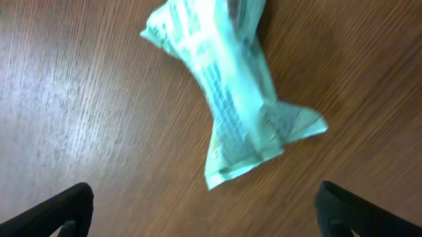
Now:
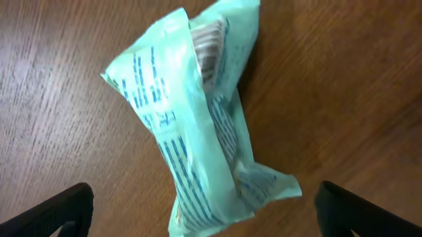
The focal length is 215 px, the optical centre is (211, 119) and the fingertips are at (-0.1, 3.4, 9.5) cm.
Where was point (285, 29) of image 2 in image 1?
out of view
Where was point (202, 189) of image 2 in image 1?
[236, 108]
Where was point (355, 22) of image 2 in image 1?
out of view
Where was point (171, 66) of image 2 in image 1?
[202, 3]
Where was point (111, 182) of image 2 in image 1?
[150, 144]
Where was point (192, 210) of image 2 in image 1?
[228, 133]
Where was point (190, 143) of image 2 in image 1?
[223, 65]
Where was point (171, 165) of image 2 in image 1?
[208, 89]
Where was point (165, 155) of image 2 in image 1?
[202, 81]
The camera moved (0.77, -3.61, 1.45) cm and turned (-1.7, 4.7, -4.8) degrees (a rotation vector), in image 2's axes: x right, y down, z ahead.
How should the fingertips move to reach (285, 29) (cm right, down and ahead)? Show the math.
Match in image 1: out of view, so can't triangulate
Depth by eye ≈ 10.9 cm
Right of the camera = (x − centre x) × depth / focal length = (285 − 211) × 10.9 / 215 = 3.8 cm
Down from the camera = (y − centre y) × depth / focal length = (29 − 119) × 10.9 / 215 = -4.6 cm
From the fingertips = (right, down, depth) − fingertips = (3.8, -4.6, 10.9) − (-0.1, 3.4, 9.5) = (3.9, -8.0, 1.4) cm
Between the fingers? no
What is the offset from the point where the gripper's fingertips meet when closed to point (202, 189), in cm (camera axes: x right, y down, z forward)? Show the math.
Match in image 1: (236, 108)
Lens distortion: small
With the camera's turn undone = (236, 108) rotated by (1.7, -4.7, 4.8) degrees = (219, 103)
Shift in y = 103 − 189 = -86 px
Pixels from centre = 103 − 119 = -16 px
Depth = (focal length × move down − pixels from centre × move ahead) / shift = (215 × (-3.61) − (-16) × 1.45) / (-86) = (-776.15 − (-23.2)) / (-86) = -752.95 / (-86) = 8.8 cm
Right of the camera = (x − centre x) × depth / focal length = (202 − 211) × 8.8 / 215 = -0.4 cm
Down from the camera = (y − centre y) × depth / focal length = (189 − 119) × 8.8 / 215 = 2.9 cm
From the fingertips = (right, down, depth) − fingertips = (-0.4, 2.9, 8.8) − (-0.1, 3.4, 9.5) = (-0.3, -0.5, -0.7) cm
Between the fingers? yes
